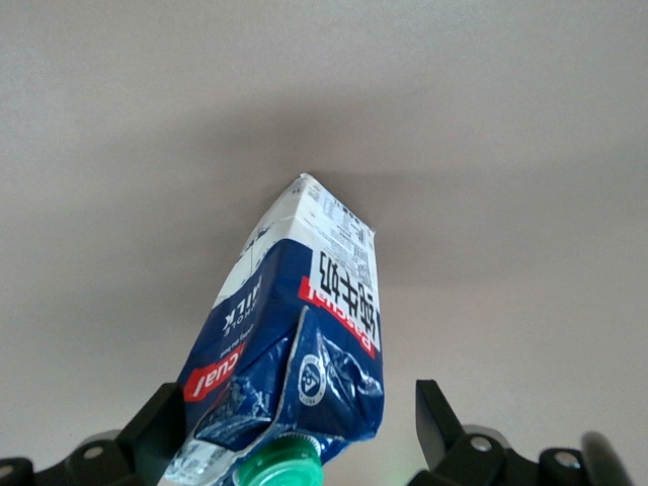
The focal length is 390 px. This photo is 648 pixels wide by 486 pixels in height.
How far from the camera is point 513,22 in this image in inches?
9.64

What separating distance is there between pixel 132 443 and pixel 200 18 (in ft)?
0.815

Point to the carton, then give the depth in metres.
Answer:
(303, 325), 0.147 metres

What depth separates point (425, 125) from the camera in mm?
274

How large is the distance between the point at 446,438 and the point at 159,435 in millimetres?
89

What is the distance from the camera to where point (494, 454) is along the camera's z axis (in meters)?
0.099

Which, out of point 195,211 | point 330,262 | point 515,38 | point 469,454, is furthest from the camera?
point 195,211

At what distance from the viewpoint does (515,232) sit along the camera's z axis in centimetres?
30.6

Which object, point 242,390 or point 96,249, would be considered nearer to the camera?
point 242,390

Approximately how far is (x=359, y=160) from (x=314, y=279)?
0.450 ft

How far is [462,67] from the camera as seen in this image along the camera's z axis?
0.844 feet

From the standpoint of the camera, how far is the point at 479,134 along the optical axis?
275 millimetres

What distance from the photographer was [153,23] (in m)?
0.254

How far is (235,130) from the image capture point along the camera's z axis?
281 millimetres

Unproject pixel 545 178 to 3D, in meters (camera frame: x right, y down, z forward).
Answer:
(0.161, -0.049, 0.287)

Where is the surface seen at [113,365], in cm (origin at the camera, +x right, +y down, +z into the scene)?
(-21.1, 12.0, 38.6)

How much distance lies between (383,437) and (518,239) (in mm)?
253

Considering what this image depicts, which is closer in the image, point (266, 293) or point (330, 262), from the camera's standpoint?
point (266, 293)
